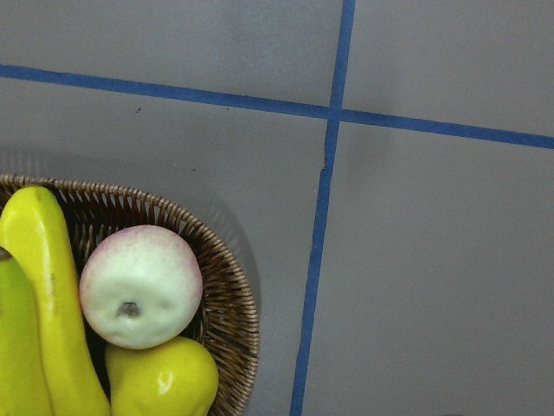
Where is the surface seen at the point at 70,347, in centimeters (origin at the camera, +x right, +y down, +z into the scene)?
(-12.5, 8.5, 24.1)

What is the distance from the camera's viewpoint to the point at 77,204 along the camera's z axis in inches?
11.49

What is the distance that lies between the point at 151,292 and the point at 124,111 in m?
0.154

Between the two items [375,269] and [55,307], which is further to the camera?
[375,269]

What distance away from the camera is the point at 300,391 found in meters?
0.344

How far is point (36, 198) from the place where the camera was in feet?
0.838

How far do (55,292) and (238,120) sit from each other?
0.180 metres

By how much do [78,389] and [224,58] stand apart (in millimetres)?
256

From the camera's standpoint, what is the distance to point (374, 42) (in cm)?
32.6

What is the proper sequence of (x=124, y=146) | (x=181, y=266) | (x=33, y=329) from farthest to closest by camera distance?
(x=124, y=146) > (x=181, y=266) > (x=33, y=329)

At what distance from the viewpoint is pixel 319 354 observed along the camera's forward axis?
0.342m

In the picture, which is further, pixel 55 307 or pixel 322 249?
pixel 322 249

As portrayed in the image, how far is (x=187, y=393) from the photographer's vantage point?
267 mm

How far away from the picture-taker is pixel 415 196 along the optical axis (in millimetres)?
336

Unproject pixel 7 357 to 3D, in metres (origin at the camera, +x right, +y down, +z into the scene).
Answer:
(-0.143, 0.080, 0.210)

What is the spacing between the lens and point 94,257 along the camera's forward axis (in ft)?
0.852

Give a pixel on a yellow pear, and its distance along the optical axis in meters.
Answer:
(164, 380), 0.264 meters

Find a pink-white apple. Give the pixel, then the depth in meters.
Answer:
(141, 287), 0.251 meters

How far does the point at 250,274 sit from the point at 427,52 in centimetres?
23.4
